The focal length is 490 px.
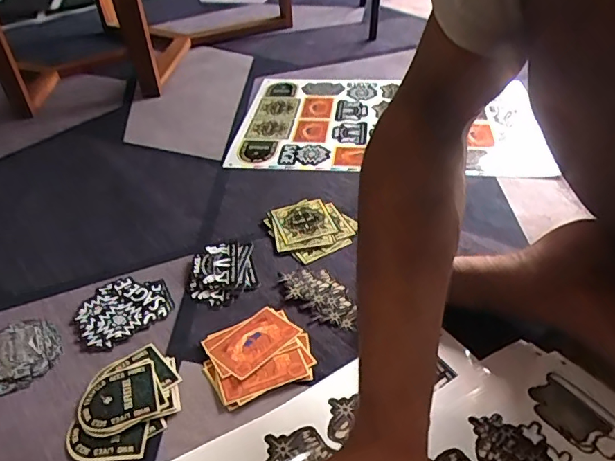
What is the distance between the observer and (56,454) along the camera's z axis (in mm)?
405

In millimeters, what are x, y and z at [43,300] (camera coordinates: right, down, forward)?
(-286, 75, 533)

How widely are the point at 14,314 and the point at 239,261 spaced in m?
0.242

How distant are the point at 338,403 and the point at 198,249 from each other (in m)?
0.273

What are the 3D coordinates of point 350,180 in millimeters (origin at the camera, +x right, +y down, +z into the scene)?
(59, -69, 677)

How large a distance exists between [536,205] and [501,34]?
1.280 feet

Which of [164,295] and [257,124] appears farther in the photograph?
[257,124]

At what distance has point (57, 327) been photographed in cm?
50.4

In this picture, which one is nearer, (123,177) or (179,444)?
(179,444)

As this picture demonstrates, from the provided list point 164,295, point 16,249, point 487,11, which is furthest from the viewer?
point 16,249

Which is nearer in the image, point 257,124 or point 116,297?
point 116,297

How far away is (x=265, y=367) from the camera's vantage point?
0.453 metres

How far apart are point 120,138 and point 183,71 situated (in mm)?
227

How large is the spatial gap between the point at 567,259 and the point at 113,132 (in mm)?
722

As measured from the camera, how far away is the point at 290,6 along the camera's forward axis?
117.4 centimetres

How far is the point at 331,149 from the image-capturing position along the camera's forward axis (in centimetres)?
74.5

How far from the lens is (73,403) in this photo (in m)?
0.443

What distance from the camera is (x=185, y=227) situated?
62.7cm

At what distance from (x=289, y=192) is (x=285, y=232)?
0.085 m

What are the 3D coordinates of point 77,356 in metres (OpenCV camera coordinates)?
(-0.222, 0.122, 0.478)

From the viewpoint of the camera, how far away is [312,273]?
1.801ft

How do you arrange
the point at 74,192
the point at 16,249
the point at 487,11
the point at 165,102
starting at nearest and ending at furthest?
the point at 487,11
the point at 16,249
the point at 74,192
the point at 165,102

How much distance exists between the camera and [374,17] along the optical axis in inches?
42.79
